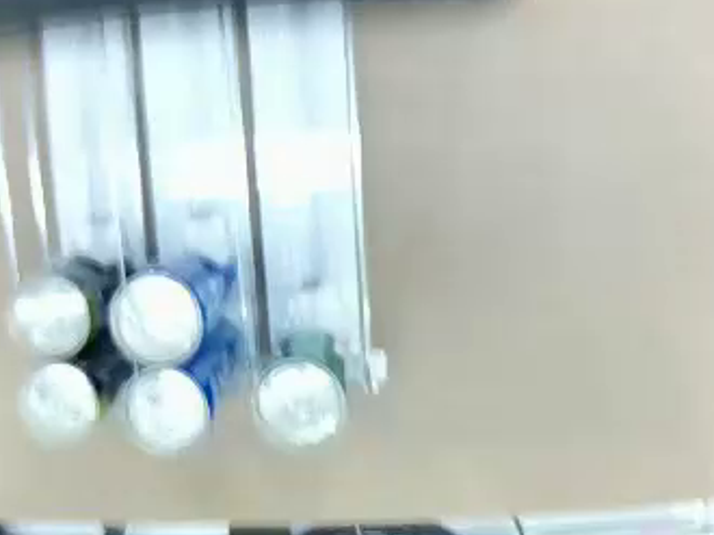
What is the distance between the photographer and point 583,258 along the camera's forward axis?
1.813ft

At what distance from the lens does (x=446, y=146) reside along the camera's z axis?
0.540 meters

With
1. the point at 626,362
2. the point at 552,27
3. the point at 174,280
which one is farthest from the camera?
the point at 626,362

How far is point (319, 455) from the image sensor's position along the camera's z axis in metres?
0.583

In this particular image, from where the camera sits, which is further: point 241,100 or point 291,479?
point 291,479

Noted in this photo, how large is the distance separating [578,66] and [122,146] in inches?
12.75

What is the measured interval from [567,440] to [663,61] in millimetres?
290

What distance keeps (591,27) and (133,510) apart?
506 mm

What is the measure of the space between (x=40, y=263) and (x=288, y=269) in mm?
189

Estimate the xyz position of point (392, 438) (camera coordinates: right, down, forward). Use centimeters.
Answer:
(2.7, 12.7, 57.9)

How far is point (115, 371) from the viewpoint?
484 mm

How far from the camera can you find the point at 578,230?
0.549 metres

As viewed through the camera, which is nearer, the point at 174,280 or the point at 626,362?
the point at 174,280

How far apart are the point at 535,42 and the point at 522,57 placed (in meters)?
0.014

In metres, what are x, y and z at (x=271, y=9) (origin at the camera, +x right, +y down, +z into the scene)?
(-0.057, -0.176, 0.518)

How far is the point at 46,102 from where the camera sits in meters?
0.535

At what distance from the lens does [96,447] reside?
58.5 cm

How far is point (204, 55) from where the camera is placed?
1.719 feet

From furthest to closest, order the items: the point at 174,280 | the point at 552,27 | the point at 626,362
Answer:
the point at 626,362 → the point at 552,27 → the point at 174,280

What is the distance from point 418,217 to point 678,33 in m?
0.234

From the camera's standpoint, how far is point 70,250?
548mm

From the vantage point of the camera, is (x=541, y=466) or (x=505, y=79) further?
(x=541, y=466)

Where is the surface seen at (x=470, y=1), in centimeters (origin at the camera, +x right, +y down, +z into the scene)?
(7.8, -18.4, 52.1)
